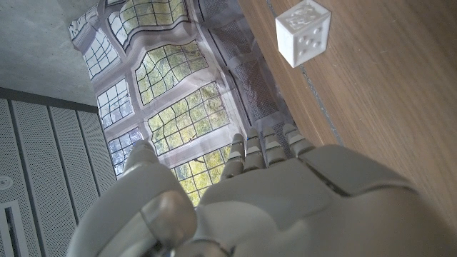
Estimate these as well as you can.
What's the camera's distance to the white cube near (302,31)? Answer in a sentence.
It's 0.214 m away.
